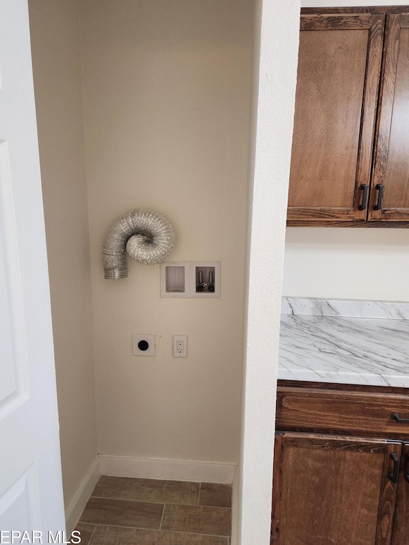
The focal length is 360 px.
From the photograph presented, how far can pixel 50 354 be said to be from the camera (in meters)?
1.08

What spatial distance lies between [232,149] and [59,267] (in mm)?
1005

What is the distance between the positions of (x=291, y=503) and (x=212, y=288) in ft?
3.32

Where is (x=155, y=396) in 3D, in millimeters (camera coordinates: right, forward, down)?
(-278, 2074, 704)

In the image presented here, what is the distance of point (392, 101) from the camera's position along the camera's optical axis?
1428 mm

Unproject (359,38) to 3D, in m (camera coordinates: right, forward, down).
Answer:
(0.60, 1.39, -0.90)

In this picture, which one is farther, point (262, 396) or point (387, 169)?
point (387, 169)

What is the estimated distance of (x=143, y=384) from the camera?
2068 millimetres

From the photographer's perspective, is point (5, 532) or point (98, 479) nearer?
point (5, 532)

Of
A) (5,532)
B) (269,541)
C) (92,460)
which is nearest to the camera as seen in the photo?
(5,532)

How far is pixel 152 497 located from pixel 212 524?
0.36 metres

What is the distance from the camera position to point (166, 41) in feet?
5.70

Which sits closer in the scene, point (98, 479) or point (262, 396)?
point (262, 396)

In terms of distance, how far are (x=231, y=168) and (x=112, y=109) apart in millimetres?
667

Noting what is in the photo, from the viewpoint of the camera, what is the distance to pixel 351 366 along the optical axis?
131 cm

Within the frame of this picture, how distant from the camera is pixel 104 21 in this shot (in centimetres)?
175

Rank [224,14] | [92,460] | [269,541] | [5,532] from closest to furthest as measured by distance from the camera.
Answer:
[5,532] → [269,541] → [224,14] → [92,460]

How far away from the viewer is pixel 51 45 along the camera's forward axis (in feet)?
5.05

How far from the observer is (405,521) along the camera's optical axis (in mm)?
1332

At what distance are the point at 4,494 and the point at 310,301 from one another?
58.1 inches

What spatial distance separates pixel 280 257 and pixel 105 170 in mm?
1226

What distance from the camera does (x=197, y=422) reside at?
2.08 meters

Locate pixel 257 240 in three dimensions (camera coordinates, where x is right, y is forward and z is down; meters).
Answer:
(0.15, 1.03, -0.09)
